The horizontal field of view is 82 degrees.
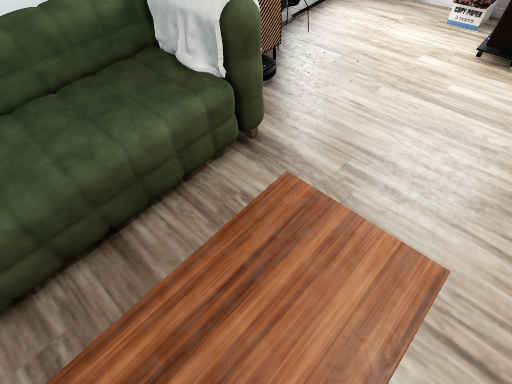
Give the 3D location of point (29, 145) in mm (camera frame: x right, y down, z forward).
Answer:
(-876, -180, 1133)

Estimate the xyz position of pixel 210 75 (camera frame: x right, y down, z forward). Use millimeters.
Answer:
(-211, -541, 1360)

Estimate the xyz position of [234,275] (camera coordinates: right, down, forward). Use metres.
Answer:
(-0.055, 0.215, 0.755)

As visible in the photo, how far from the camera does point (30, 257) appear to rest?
1.032 metres

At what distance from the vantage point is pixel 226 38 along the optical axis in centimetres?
121.8

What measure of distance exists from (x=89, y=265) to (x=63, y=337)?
0.282 m

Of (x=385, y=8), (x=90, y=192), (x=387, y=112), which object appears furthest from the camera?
(x=385, y=8)

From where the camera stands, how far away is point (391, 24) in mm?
2531

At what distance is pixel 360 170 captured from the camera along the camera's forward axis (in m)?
1.512

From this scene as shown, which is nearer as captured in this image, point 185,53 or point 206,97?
point 206,97

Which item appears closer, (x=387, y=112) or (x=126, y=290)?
(x=126, y=290)

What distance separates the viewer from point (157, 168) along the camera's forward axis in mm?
1261

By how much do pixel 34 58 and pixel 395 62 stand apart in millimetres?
2193

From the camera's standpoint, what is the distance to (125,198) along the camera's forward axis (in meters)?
1.204

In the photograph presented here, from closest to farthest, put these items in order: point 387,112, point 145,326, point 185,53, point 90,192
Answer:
1. point 145,326
2. point 90,192
3. point 185,53
4. point 387,112

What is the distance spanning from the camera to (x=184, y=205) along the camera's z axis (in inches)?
56.25

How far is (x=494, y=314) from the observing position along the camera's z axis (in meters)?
1.055

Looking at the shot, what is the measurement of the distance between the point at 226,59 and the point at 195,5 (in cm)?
23.9

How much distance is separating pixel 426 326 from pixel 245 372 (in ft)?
2.501

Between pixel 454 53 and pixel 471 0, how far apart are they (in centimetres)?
50.2

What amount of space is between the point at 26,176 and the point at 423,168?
172.0 cm

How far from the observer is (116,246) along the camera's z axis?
130.6 cm

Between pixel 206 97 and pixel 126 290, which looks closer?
pixel 126 290
